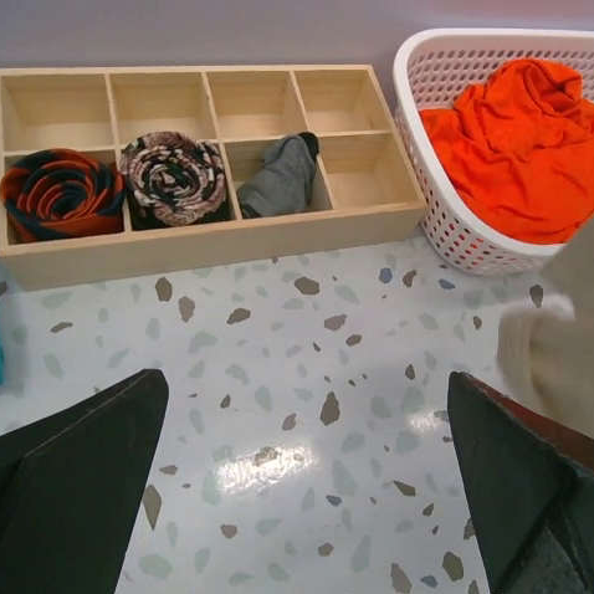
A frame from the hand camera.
Question: Which side edge, right or left, could the wooden divided box at column 88, row 111 reach only after the longer sideways trip? Format: JSON
Answer: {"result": "right"}

Question: A person stands in front of the camera, facing it. Which of their hands, left or right, is nearer to the wooden divided box at column 88, row 111? Format: JSON
Answer: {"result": "right"}

